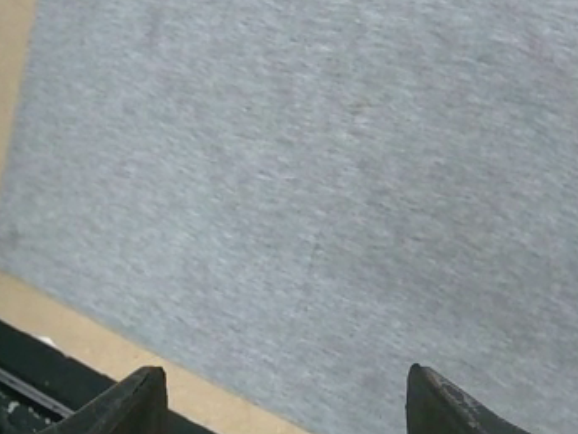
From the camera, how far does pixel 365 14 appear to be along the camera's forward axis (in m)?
0.297

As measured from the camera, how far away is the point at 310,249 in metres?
0.306

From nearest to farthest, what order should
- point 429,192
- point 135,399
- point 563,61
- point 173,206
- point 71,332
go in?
point 135,399
point 563,61
point 429,192
point 173,206
point 71,332

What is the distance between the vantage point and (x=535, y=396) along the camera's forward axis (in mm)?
261

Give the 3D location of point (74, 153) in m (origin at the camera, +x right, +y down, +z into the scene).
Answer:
(-0.117, -0.034, 0.369)

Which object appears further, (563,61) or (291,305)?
(291,305)

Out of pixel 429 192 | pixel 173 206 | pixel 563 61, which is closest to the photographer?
pixel 563 61

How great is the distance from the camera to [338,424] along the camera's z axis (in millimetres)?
297

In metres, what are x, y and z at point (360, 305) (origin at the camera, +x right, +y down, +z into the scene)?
(0.032, 0.040, 0.295)

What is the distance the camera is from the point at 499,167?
270mm

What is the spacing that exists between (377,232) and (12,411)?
254mm

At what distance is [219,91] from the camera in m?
0.328

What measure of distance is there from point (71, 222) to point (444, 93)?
213 mm

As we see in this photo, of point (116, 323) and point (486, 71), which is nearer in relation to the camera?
point (486, 71)

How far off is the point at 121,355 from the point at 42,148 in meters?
0.125

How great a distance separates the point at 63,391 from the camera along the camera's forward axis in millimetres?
376

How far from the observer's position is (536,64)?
264mm

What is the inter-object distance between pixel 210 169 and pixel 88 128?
83 mm

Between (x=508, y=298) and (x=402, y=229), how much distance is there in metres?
0.053

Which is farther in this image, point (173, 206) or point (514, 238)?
point (173, 206)

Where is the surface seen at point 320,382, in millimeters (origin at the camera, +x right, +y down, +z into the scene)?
(14, 77, 302)

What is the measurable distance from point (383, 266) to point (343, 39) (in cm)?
10.1

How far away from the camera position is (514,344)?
0.265 metres
